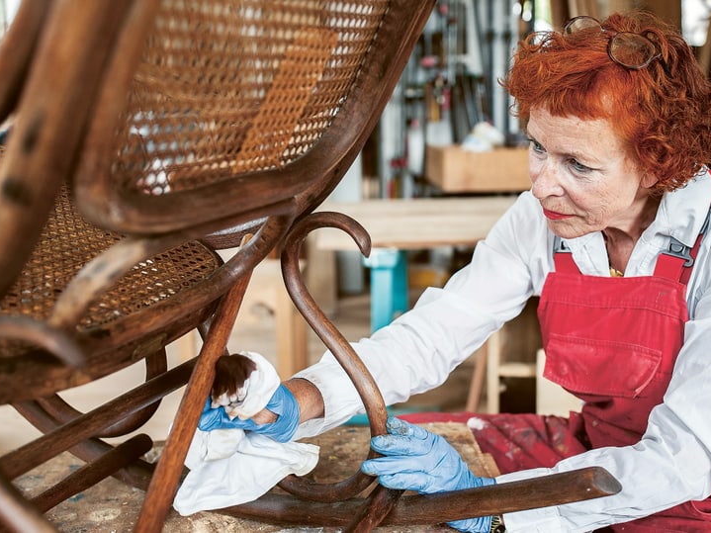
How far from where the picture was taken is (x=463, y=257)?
169 inches

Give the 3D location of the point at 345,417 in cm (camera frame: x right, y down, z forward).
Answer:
(-1, 23, 122)

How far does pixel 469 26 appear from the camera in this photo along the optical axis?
217 inches

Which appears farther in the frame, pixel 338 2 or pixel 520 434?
pixel 520 434

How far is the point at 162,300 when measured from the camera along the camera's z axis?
0.73m

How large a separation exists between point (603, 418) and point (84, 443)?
849 mm

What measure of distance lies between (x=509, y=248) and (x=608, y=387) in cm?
30

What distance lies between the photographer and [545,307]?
140 centimetres

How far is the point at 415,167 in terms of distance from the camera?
578cm

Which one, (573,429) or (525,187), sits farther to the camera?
(525,187)

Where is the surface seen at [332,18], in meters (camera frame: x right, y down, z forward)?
(-0.02, -0.22, 0.71)

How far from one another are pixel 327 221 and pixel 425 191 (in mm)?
4674

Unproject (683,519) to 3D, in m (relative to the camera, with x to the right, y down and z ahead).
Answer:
(0.50, 0.38, 1.20)

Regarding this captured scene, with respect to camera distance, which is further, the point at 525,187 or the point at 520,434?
the point at 525,187

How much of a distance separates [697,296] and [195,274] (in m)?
0.79

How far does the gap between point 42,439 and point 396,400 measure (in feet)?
2.01

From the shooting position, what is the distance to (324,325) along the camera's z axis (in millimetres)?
1012

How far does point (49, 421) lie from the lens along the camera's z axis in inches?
47.2

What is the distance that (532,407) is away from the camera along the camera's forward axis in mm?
2828

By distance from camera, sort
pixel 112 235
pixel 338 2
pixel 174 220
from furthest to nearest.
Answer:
pixel 112 235, pixel 338 2, pixel 174 220

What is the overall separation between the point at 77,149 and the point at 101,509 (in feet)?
2.54

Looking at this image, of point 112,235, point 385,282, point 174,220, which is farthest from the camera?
point 385,282

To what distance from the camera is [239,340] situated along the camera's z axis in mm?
4071
